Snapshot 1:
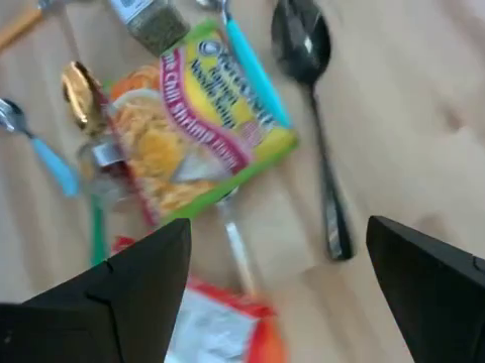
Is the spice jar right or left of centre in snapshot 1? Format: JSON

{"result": "left"}

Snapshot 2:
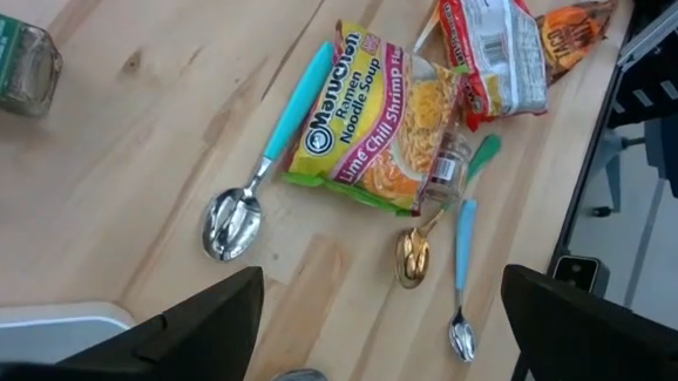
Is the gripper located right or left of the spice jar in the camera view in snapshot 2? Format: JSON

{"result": "right"}

